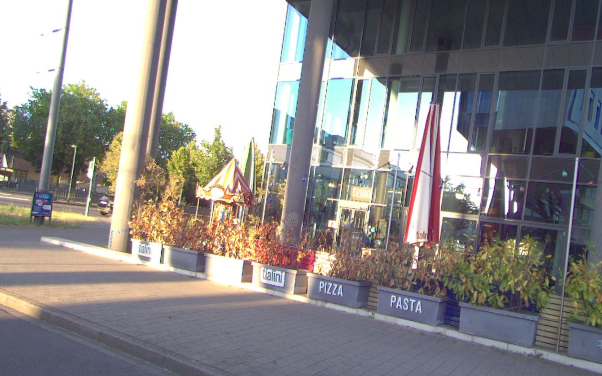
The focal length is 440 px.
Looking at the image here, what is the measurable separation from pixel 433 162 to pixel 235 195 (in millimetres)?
5011

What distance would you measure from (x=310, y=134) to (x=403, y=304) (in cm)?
654

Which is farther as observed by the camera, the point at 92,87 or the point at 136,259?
the point at 92,87

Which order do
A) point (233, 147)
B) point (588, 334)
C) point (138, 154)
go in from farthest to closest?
point (233, 147)
point (138, 154)
point (588, 334)

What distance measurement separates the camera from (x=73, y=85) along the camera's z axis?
2936 inches

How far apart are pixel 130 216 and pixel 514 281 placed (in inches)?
377

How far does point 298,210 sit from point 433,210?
11.7 feet

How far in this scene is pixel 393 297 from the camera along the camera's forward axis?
6.62 meters

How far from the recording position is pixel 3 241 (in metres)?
11.7

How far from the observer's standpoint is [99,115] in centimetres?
7439

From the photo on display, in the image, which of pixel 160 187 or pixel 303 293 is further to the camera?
pixel 160 187

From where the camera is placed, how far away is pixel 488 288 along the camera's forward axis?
5835 mm

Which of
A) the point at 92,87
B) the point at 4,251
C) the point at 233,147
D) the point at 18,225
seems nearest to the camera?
the point at 4,251

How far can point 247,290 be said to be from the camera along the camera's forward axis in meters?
8.19

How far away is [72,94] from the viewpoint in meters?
62.4

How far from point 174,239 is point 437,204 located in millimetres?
5998

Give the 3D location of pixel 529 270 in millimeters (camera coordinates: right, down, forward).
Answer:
(3136, 1080, 5768)

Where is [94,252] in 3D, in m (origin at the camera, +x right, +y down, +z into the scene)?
(-4.97, 1.54, 11.09)

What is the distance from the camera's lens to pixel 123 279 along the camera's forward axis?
8.03 meters

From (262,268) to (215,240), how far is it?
63.0 inches

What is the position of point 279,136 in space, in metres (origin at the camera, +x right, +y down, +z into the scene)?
(-0.89, -2.16, 19.78)

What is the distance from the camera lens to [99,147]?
6720 centimetres
